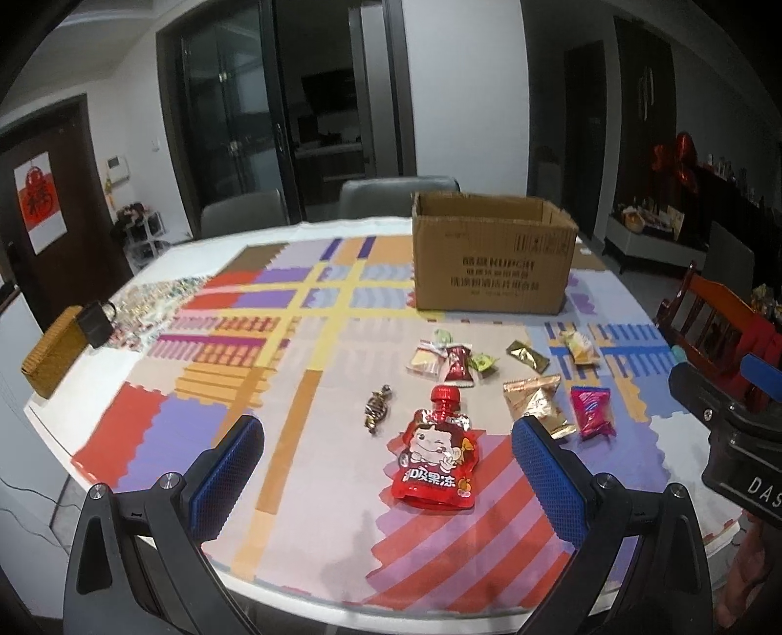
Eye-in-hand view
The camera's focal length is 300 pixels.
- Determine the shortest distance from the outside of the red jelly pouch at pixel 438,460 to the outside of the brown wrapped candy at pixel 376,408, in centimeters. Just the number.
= 3.5
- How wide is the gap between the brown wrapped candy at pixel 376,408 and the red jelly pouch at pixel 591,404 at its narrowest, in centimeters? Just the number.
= 21.1
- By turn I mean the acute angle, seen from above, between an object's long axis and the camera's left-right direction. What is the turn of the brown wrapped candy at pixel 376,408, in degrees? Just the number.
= 70
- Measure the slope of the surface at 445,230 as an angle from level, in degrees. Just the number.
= 90
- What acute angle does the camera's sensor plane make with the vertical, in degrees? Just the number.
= 37
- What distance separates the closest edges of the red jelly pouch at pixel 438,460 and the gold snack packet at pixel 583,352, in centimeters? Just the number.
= 17.4
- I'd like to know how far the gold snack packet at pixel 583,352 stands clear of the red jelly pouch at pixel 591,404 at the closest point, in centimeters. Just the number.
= 4.7
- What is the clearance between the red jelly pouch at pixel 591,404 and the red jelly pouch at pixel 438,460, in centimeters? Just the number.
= 11.5
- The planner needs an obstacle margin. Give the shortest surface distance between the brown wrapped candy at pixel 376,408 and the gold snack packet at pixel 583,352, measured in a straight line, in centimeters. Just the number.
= 23.8
